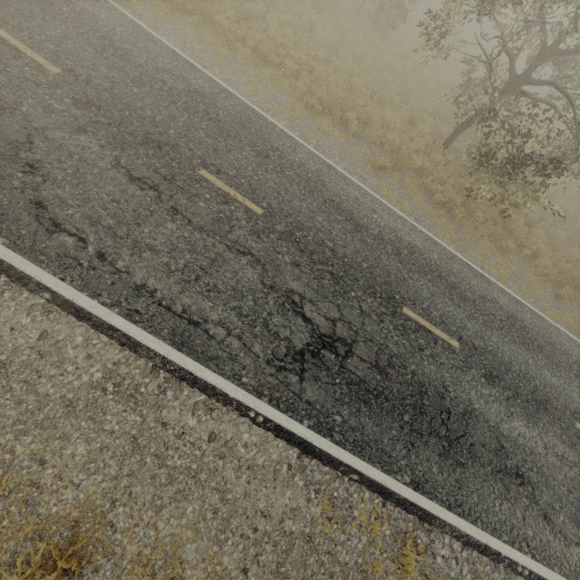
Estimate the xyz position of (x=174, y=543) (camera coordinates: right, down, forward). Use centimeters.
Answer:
(-150, 329, 377)

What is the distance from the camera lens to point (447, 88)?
57.4 feet

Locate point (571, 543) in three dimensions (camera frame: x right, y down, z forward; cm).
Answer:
(587, 528, 605)

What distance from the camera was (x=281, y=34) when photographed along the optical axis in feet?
37.1

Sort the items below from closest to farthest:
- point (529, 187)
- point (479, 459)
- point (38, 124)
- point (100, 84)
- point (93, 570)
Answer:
point (93, 570) → point (38, 124) → point (479, 459) → point (100, 84) → point (529, 187)

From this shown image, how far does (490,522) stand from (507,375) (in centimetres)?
350

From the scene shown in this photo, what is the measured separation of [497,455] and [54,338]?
28.4ft

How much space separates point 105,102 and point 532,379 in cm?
1250

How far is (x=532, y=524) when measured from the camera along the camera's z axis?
19.3 ft

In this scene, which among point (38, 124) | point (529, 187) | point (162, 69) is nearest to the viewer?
point (38, 124)

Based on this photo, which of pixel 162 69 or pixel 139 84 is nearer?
pixel 139 84

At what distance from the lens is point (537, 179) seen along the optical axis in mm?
17562

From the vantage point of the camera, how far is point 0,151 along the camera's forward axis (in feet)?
16.1

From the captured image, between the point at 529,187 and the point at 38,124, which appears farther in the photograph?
the point at 529,187

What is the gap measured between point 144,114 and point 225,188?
2.50m

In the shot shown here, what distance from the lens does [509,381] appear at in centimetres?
747

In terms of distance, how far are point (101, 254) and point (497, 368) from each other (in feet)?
30.6

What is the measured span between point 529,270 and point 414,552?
11.2 metres

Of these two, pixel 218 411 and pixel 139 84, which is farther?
pixel 139 84

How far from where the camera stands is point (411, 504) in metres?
5.13

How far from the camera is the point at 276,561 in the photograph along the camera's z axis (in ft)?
13.5

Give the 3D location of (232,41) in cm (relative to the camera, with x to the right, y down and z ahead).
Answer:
(-195, -845, 985)

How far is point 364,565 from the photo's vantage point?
14.8ft
